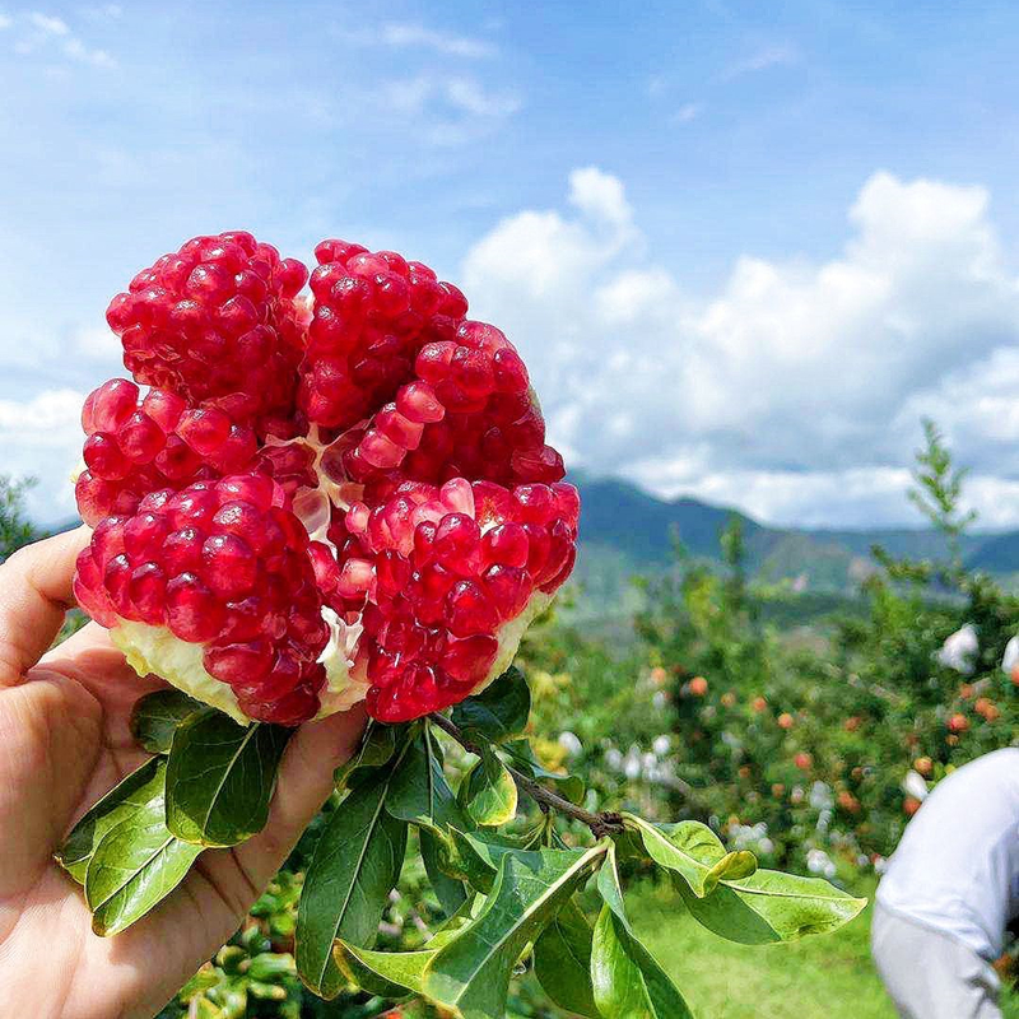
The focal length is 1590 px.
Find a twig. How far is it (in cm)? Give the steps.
Location: (538, 789)
Endpoints: (431, 717), (622, 829)
Span in pixels = √((622 − 431)² + (829 − 717)²) = 221 px
Real span ≈ 4.7 cm
Depth = focal length × real span ÷ span in pixels = 1590 × 4.7 ÷ 221 = 33.8 cm
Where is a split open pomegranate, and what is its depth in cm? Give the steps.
Location: (316, 484)
Endpoints: (110, 308), (515, 652)
Span in pixels = √((515 − 110)² + (652 − 308)²) = 531 px
Real span ≈ 11.2 cm
Depth = focal length × real span ÷ span in pixels = 1590 × 11.2 ÷ 531 = 33.5 cm
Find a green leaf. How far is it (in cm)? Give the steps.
Location: (348, 883)
Endpoints: (312, 990), (386, 776)
Span in pixels = √((386 − 312)² + (990 − 776)²) = 226 px
Real span ≈ 4.9 cm
Depth = focal length × real span ÷ span in pixels = 1590 × 4.9 ÷ 226 = 34.5 cm
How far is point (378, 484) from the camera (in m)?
0.34
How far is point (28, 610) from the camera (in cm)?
39.7
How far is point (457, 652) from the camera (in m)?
0.32
